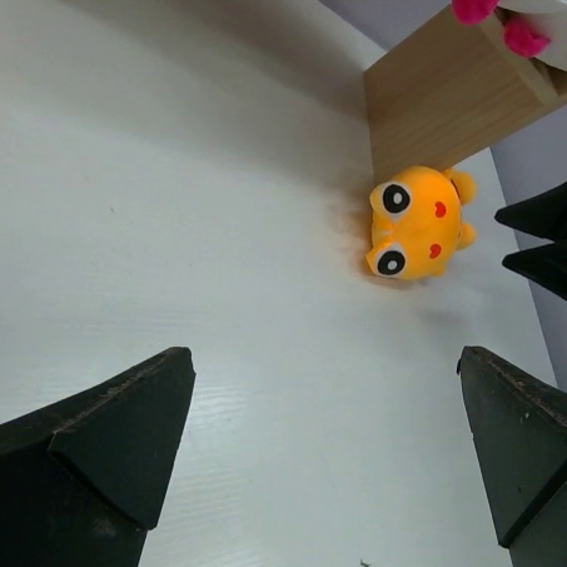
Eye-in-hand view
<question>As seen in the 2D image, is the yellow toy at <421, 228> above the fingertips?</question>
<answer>Yes.</answer>
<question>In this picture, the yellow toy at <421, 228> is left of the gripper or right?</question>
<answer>That's right.</answer>
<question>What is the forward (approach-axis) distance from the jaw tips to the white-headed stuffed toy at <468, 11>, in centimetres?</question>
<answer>Looks like 25.8 centimetres.</answer>
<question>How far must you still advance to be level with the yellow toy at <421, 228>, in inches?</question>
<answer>10.7 inches ahead.</answer>
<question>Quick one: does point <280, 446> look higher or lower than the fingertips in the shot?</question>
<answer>In the shot, point <280, 446> appears lower than the fingertips.</answer>
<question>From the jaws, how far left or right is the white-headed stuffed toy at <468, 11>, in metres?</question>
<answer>0.086 metres to the right to line up with the white-headed stuffed toy at <468, 11>.</answer>
